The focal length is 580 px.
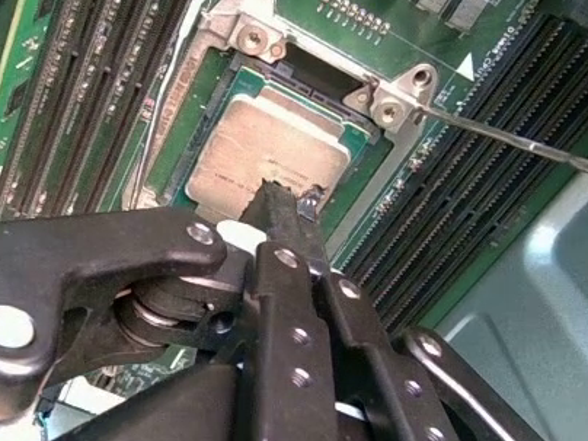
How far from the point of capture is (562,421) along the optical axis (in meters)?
0.161

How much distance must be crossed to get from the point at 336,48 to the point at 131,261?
0.352 ft

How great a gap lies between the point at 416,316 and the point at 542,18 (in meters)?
0.108

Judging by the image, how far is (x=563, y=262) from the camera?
0.193m

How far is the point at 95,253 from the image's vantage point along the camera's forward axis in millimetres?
86

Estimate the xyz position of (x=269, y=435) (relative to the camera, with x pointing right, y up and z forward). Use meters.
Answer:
(-0.003, -0.025, 0.066)

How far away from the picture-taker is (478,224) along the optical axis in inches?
8.05

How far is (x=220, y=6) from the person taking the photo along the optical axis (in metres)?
0.164

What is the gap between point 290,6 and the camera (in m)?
0.167

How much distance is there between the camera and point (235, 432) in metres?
0.071

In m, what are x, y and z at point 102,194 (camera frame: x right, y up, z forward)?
(-0.065, 0.009, 0.190)

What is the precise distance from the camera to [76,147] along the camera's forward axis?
179 millimetres

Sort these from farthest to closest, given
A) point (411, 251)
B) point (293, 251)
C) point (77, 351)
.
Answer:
1. point (411, 251)
2. point (293, 251)
3. point (77, 351)

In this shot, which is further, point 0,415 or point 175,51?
point 175,51

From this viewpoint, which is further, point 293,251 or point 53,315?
point 293,251

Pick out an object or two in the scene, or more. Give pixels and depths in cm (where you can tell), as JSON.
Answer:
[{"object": "chip", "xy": [264, 143], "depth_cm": 17.8}, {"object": "thin lever", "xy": [514, 143]}]

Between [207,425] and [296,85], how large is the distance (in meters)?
0.123

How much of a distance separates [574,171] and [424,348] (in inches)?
4.43
